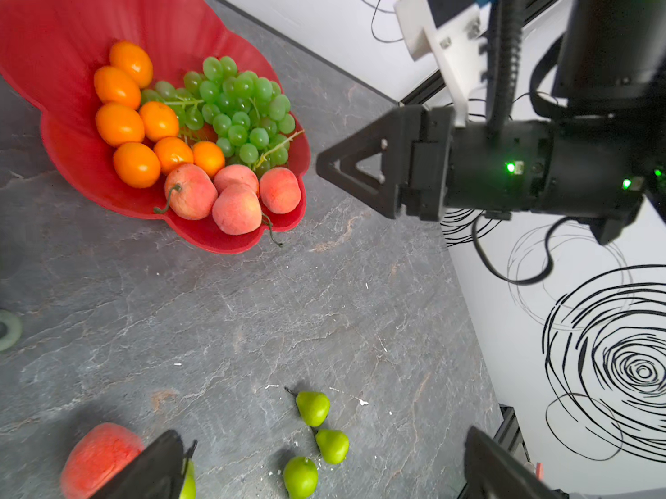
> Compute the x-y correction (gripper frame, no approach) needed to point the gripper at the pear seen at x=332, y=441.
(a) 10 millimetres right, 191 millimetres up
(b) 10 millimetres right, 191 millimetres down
(b)
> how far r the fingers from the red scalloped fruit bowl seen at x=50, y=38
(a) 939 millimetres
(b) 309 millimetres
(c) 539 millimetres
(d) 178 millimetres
(b)
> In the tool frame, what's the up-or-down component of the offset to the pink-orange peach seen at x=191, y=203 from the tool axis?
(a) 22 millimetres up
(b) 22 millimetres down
(a)
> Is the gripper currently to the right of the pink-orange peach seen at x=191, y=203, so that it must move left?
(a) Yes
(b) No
(a)
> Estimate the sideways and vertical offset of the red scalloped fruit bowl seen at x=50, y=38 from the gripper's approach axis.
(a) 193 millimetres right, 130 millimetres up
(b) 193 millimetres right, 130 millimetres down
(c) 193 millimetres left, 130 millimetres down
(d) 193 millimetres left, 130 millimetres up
(d)
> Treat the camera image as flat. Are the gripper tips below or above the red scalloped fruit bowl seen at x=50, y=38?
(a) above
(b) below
(b)
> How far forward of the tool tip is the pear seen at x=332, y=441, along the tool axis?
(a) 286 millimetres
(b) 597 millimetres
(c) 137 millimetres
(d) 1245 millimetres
(c)
